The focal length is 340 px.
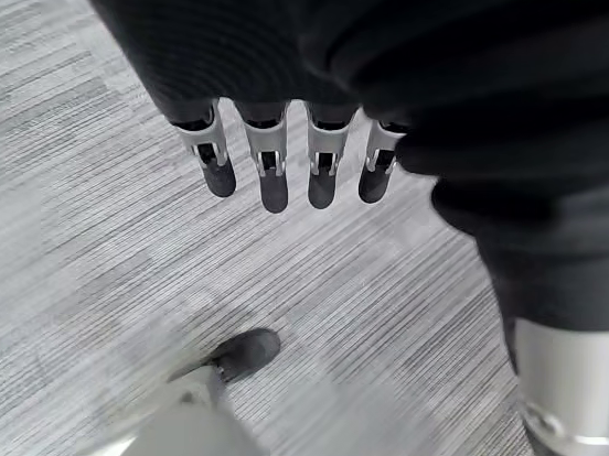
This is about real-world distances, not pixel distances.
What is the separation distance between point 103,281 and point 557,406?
565mm

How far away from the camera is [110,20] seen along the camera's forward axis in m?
0.07

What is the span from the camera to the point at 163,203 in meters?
0.56

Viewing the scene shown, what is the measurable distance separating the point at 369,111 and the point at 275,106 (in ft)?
0.19

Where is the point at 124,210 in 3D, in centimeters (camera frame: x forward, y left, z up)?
(54.4, 28.7, 2.7)

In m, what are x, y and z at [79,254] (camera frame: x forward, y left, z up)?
(0.515, 0.341, -0.041)

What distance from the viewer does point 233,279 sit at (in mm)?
544

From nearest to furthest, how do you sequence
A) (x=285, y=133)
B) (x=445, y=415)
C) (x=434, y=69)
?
(x=434, y=69), (x=285, y=133), (x=445, y=415)

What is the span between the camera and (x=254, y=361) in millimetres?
503

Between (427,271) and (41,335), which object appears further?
(427,271)

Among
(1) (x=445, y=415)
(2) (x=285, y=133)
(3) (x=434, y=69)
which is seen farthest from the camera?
(1) (x=445, y=415)

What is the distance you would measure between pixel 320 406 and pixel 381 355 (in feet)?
0.41

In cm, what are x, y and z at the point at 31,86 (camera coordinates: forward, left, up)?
(57.1, 45.0, 23.3)

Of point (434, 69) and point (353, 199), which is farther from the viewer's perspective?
point (353, 199)

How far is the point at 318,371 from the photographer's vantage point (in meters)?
0.53

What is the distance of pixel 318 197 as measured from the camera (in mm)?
195

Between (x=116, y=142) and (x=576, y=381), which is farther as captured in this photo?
(x=116, y=142)

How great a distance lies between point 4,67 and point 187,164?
0.34 metres

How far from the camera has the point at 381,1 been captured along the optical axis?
53mm

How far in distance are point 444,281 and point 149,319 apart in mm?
483

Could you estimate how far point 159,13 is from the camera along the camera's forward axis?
6.5 centimetres

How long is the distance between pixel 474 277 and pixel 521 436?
0.859 feet

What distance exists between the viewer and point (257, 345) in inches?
20.12
